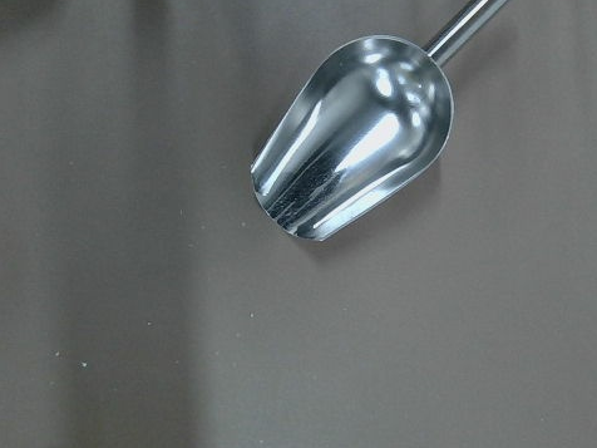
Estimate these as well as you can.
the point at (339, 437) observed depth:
39.7 cm
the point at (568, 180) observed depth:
40.9 cm
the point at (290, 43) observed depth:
41.2 cm
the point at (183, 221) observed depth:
40.4 cm
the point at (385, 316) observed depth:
40.2 cm
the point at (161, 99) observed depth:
40.8 cm
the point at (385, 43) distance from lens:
37.4 cm
